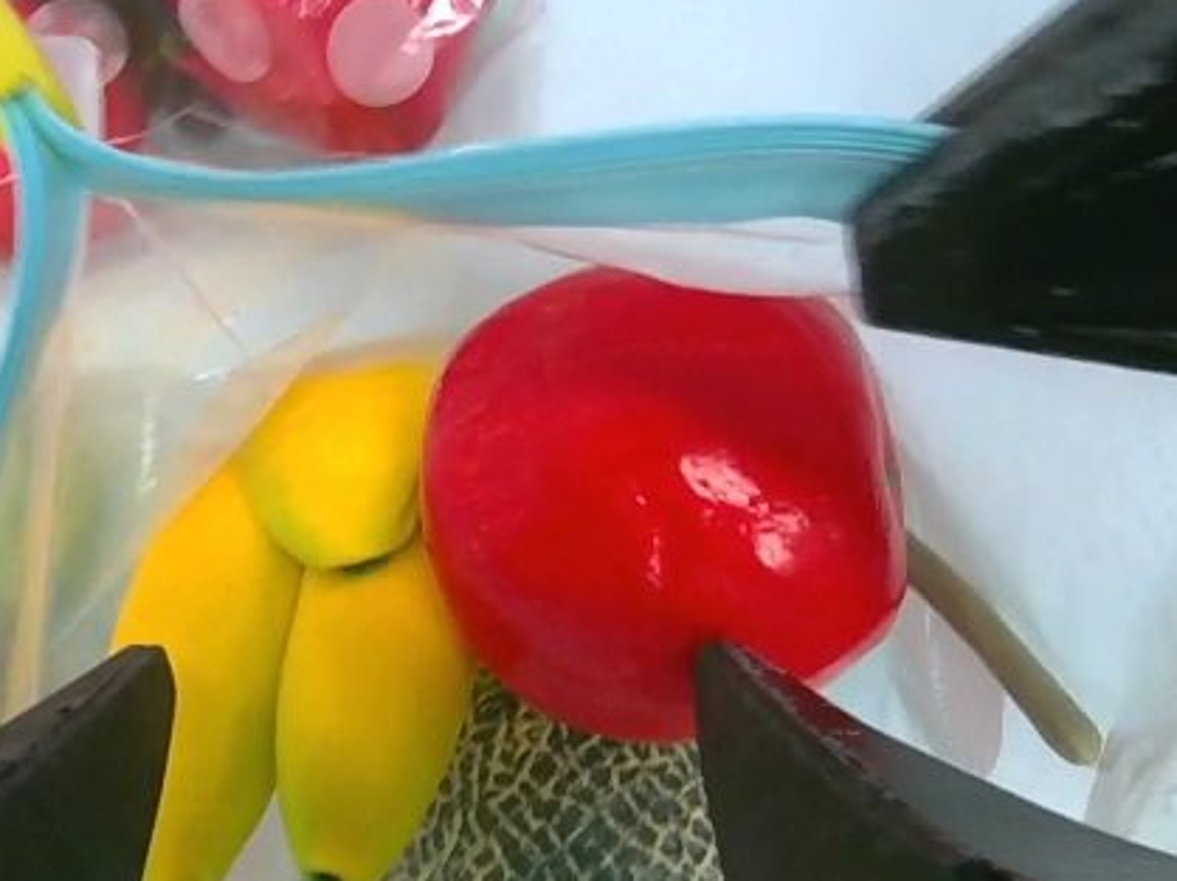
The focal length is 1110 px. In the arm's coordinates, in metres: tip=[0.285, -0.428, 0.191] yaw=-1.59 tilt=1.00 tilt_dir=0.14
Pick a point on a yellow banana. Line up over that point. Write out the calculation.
Yellow banana: pixel (381, 671)
Going straight down, the gripper lands at: (469, 654)
Offset right in the picture ~ -0.013 m
Offset up in the picture ~ -0.002 m
Picture right, in the arm's axes = (cos(yaw), sin(yaw)) = (cos(-1.59), sin(-1.59)) = (-0.019, -1.000)
Picture up, in the arm's axes = (-sin(yaw), cos(yaw)) = (1.000, -0.019)
Move = offset right * picture right + offset up * picture up = -0.013 * (-0.019, -1.000) + (-0.002) * (1.000, -0.019) = (-0.002, 0.013) m
New position = tip + move = (0.285, -0.428) + (-0.002, 0.013) = (0.283, -0.415) m
Length of the move = sqrt((-0.002)**2 + 0.013**2) = 0.013 m
Lined up before the move (within 0.02 m)? 0.013 < 0.02, so yes
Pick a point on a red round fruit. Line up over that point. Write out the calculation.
Red round fruit: pixel (663, 463)
Going straight down, the gripper lands at: (469, 654)
Offset right in the picture ~ 0.033 m
Offset up in the picture ~ 0.024 m
Picture right, in the arm's axes = (cos(yaw), sin(yaw)) = (cos(-1.59), sin(-1.59)) = (-0.019, -1.000)
Picture up, in the arm's axes = (-sin(yaw), cos(yaw)) = (1.000, -0.019)
Move = offset right * picture right + offset up * picture up = 0.033 * (-0.019, -1.000) + 0.024 * (1.000, -0.019) = (0.023, -0.033) m
New position = tip + move = (0.285, -0.428) + (0.023, -0.033) = (0.308, -0.461) m
Length of the move = sqrt(0.023**2 + (-0.033)**2) = 0.040 m
Lined up before the move (within 0.02 m)? 0.040 >= 0.02, so no
